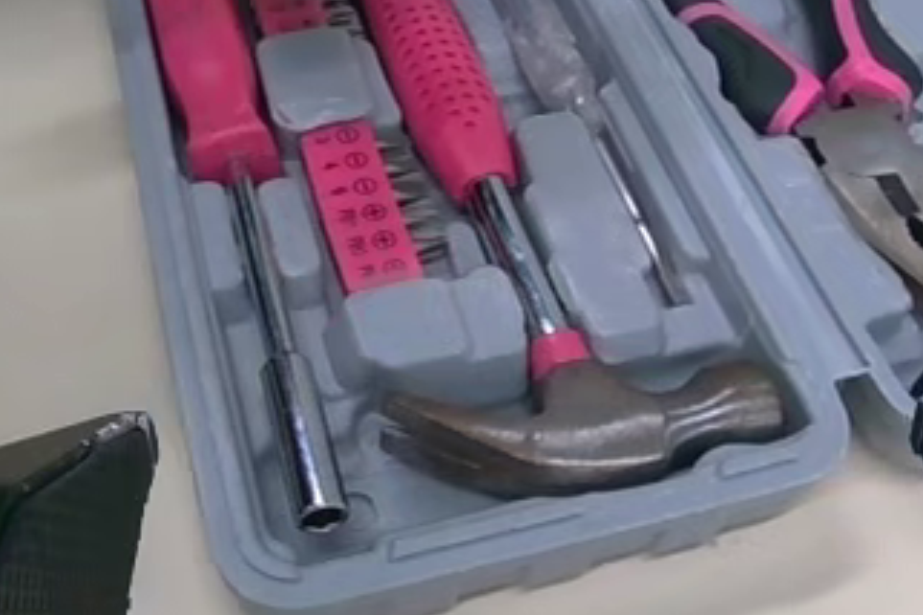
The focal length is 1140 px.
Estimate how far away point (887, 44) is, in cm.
27.6
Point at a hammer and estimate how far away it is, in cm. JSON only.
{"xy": [590, 432], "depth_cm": 21.1}
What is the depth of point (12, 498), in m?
0.075
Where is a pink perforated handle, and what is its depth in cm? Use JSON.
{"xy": [432, 61], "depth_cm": 26.5}
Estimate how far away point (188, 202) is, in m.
0.242
